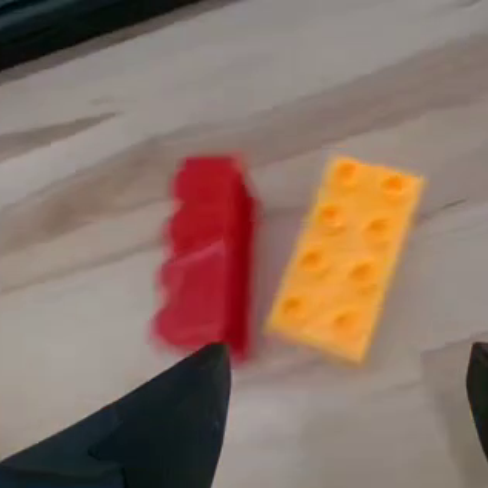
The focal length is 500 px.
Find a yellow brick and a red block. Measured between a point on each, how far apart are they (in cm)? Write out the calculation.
Yellow brick: at (325, 313), depth ≈ 16.3 cm
Red block: at (202, 316), depth ≈ 16.3 cm
Gap in the image plane ≈ 4.0 cm
Depth gap = 16.3 - 16.3 = 0.0 cm
Total distance = √(gap in the image plane² + depth gap²) = √(4.0² + 0.0²) = 4.0 cm
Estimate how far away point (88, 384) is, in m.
0.190
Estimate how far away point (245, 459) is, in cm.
17.2
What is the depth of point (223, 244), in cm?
16.9
